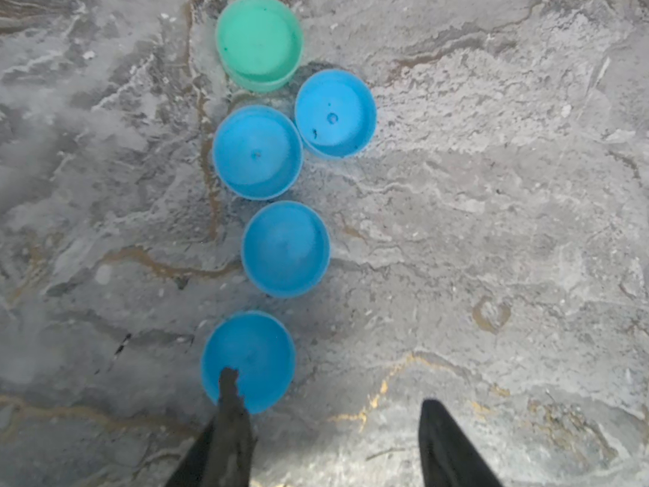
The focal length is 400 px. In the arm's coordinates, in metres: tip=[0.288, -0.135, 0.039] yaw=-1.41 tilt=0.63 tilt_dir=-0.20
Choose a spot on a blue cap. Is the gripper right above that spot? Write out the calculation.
Blue cap: at (248, 345)
Going straight down, the gripper lands at: (311, 382)
Gap right in the image ≈ -0.019 m
Gap up in the image ≈ 0.013 m
Image right, in the arm's axes = (cos(yaw), sin(yaw)) = (cos(-1.41), sin(-1.41)) = (0.160, -0.987)
Image up, in the arm's axes = (-sin(yaw), cos(yaw)) = (0.987, 0.160)
Move = gap right × image right + gap up × image up = -0.019 × (0.160, -0.987) + 0.013 × (0.987, 0.160) = (0.010, 0.021) m
Goal = tip + move = (0.288, -0.135) + (0.010, 0.021) = (0.298, -0.114) m
Length of the move = √(0.010² + 0.021²) = 0.023 m
Lined up (within 0.02 m)? 0.023 ≥ 0.02, so no
